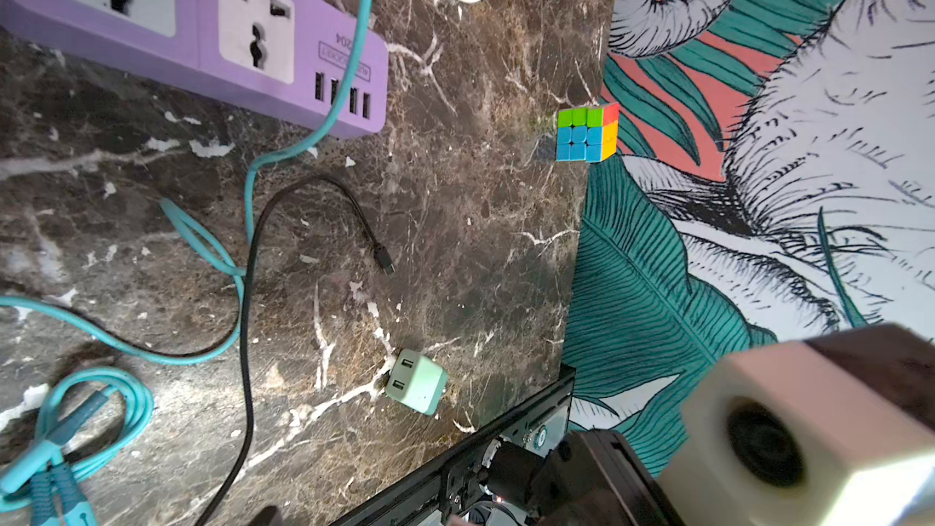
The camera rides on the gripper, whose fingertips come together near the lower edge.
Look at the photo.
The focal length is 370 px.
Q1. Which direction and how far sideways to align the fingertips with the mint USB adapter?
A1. Left by 0.3 centimeters

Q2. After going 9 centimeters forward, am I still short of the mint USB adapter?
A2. Yes

